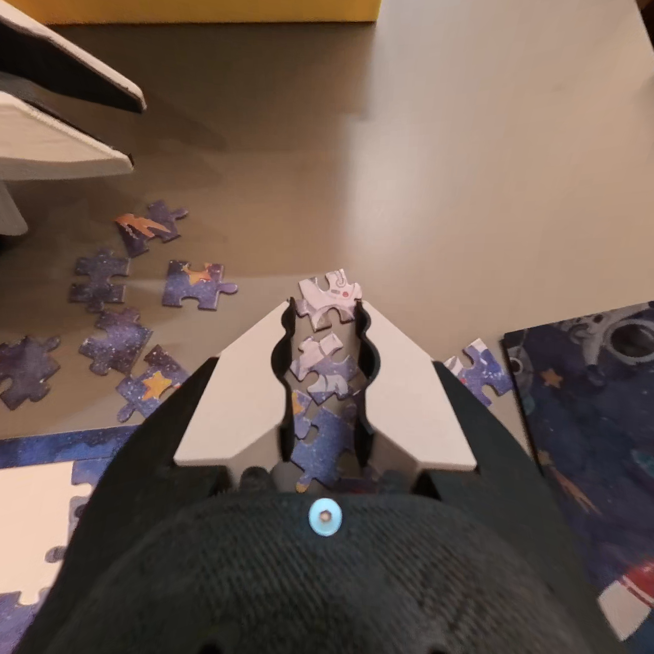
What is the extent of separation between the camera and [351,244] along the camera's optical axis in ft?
0.534

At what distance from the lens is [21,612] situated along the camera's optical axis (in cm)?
12.7

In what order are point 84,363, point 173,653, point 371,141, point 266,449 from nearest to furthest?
point 173,653 < point 266,449 < point 84,363 < point 371,141

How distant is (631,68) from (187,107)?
0.978 feet

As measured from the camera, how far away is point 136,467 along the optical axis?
0.061m

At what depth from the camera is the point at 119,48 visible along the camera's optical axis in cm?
18.9

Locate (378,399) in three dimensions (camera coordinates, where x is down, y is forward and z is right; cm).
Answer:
(2.1, 7.8, 1.5)

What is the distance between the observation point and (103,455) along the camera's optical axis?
0.140 meters

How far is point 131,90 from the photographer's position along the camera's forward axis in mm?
90

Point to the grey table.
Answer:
(460, 177)

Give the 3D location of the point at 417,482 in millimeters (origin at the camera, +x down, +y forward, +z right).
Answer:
(37, 65, 21)

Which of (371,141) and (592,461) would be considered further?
(371,141)

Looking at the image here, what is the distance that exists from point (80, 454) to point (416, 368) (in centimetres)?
17.0

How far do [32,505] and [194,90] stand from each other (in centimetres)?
25.6

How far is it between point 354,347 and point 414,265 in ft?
0.196

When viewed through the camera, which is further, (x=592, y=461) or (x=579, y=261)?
(x=579, y=261)

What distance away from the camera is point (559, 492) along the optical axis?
129 millimetres

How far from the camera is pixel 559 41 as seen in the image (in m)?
0.189
